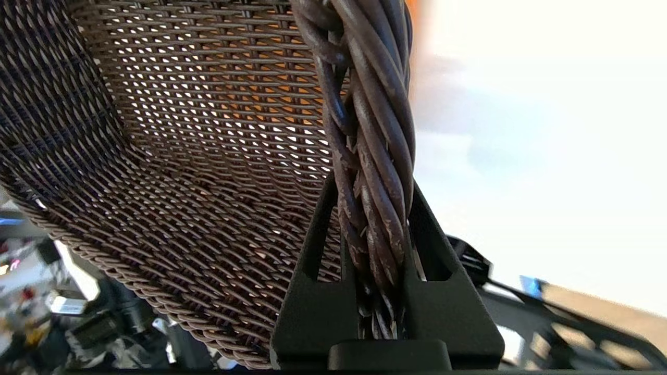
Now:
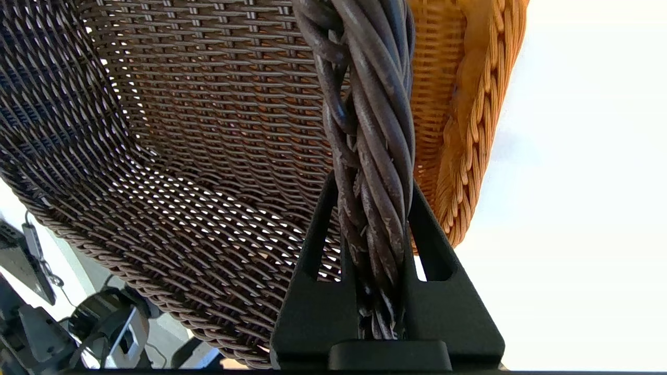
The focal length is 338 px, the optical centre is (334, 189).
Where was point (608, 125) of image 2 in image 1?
[528, 56]
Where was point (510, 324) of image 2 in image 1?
[489, 236]
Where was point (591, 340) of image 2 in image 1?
[550, 237]
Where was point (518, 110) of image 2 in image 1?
[466, 56]
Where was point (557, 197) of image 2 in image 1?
[504, 118]
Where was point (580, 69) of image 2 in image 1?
[502, 20]
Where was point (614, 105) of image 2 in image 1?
[528, 42]
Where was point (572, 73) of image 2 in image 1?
[497, 24]
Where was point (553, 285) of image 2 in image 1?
[515, 193]
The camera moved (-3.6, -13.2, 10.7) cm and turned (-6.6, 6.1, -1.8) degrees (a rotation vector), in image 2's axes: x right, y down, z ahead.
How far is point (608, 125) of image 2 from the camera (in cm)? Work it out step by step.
In image 1: (528, 56)
Lens distortion: small
With the camera's turn undone = (528, 56) rotated by (6.6, -6.1, 1.8) degrees = (496, 23)
Shift in x = 496 - 608 = -112 px
Pixels from centre = 496 - 334 = 162 px
Depth = (focal length * move right - pixels from centre * move ahead) / shift = (338 * (-3.6) - 162 * 10.7) / (-112) = (-1216.8 - 1733.4) / (-112) = -2950.2 / (-112) = 26.3 cm
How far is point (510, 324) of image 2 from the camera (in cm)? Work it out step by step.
In image 1: (489, 236)
Lens distortion: small
With the camera's turn undone = (489, 236) rotated by (6.6, -6.1, 1.8) degrees = (445, 200)
Shift in y = 200 - 324 = -124 px
Pixels from centre = 200 - 189 = 11 px
Depth = (focal length * move down - pixels from centre * move ahead) / shift = (338 * (-13.2) - 11 * 10.7) / (-124) = (-4461.6 - 117.7) / (-124) = -4579.3 / (-124) = 36.9 cm
